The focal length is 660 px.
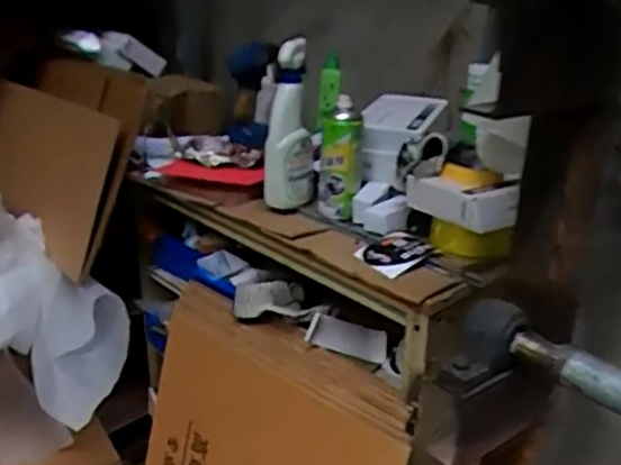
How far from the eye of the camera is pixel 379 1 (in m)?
1.181

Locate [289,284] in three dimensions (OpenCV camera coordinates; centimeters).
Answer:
(-3.4, 8.6, 109.6)

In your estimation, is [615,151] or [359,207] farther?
[359,207]

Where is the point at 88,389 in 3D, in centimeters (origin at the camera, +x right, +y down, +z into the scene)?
(-41.8, 29.5, 124.8)

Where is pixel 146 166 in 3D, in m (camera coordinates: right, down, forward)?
(-0.322, -0.130, 1.305)

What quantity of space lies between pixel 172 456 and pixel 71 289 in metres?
0.392

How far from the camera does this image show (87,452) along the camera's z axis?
1.445 meters

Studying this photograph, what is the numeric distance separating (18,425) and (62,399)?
130 millimetres

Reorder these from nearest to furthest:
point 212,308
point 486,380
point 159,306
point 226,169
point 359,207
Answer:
point 486,380 → point 359,207 → point 212,308 → point 226,169 → point 159,306

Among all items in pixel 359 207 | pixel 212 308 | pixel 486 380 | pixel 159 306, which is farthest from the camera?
pixel 159 306

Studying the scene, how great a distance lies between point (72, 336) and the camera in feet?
4.208

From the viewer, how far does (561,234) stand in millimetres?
745

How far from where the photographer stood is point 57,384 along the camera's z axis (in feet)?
4.299

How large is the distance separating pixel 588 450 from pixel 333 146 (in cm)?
65.9

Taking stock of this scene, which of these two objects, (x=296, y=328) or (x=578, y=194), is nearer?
(x=578, y=194)

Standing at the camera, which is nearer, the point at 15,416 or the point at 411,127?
the point at 411,127

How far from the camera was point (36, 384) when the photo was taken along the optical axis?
1.314 m

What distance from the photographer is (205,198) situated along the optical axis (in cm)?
113.3

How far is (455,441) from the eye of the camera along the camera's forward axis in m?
0.718

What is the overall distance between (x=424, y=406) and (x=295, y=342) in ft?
0.748

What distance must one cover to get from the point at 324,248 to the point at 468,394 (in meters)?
0.347

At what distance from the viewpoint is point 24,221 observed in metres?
1.390

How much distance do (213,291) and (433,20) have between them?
61.2 centimetres
